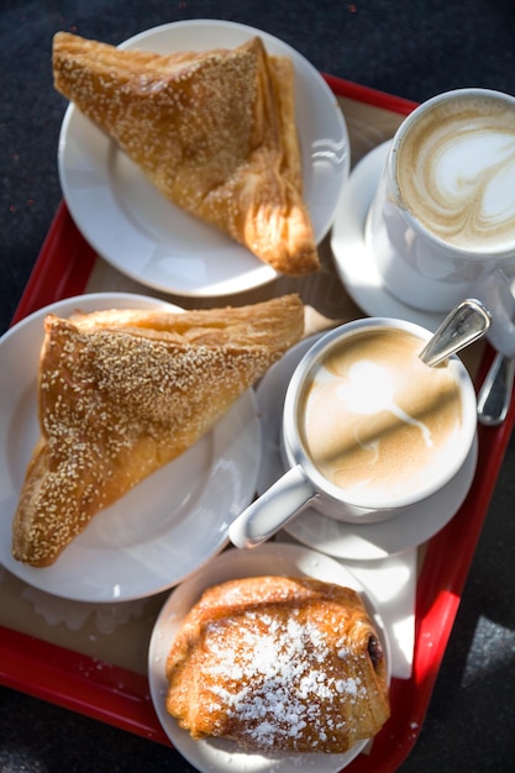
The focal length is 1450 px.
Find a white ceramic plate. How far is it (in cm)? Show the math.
Pixel: (162, 222)
Opposite edges: (88, 240), (335, 99)
Size in pixels = √((335 − 88)² + (240 − 99)²) = 284 px
Actual size ≈ 15.8 cm
Distance = focal length × actual size / size in pixels = 1450 × 15.8 / 284 = 80.7 cm
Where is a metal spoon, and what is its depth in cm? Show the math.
Pixel: (457, 331)
Opposite edges: (424, 362), (485, 306)
Size in pixels = √((485 − 424)² + (362 − 306)²) = 83 px
Actual size ≈ 3.9 cm
Distance = focal length × actual size / size in pixels = 1450 × 3.9 / 83 = 68.1 cm
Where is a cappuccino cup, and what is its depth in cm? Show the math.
Pixel: (364, 429)
Opposite edges: (236, 545), (456, 357)
Size in pixels = √((456 − 236)² + (545 − 357)²) = 289 px
Actual size ≈ 13.9 cm
Distance = focal length × actual size / size in pixels = 1450 × 13.9 / 289 = 69.7 cm
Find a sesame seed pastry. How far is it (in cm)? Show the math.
Pixel: (133, 404)
Opposite edges: (12, 522), (294, 295)
Size in pixels = √((294 − 12)² + (522 − 295)²) = 362 px
Actual size ≈ 18.7 cm
Distance = focal length × actual size / size in pixels = 1450 × 18.7 / 362 = 74.9 cm
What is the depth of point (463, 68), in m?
0.918
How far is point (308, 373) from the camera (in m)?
0.704
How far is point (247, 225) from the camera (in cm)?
78.8
